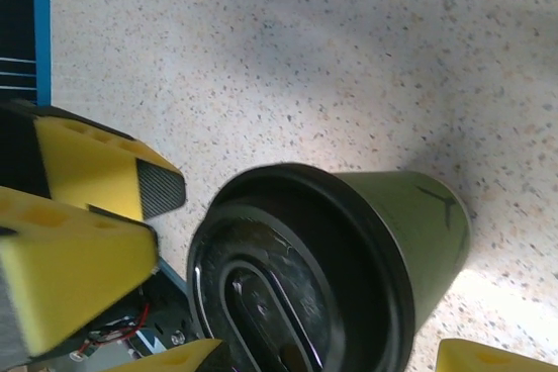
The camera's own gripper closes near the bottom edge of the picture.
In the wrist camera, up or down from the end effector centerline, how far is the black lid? up by 0.7 cm
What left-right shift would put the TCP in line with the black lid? left by 0.8 cm
